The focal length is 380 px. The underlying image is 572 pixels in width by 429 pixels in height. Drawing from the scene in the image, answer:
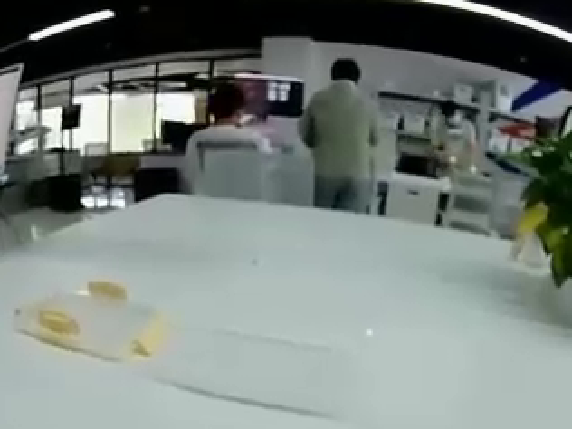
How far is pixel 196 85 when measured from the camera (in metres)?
5.62

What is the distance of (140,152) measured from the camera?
523.8cm

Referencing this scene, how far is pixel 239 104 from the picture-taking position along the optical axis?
246.4 centimetres

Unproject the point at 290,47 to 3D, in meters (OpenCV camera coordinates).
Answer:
(0.146, -2.637, 5.659)

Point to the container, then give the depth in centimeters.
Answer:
(93, 330), 36.2 centimeters

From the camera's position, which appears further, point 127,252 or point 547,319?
point 127,252

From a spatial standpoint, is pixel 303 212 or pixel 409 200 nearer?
pixel 303 212

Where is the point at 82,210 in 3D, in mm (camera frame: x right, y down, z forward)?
(-2617, -131, 4500)

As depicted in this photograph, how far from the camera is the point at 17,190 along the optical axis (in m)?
4.57

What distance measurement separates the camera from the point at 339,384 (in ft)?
1.10

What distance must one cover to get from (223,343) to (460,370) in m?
0.27

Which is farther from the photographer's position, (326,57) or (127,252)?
(326,57)

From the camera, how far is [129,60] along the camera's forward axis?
5352 mm

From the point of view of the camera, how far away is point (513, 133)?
541.9cm

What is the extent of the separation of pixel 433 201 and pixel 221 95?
1891 mm

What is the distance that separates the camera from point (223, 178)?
1.64m

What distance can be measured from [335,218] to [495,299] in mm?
597

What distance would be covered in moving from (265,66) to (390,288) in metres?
5.67
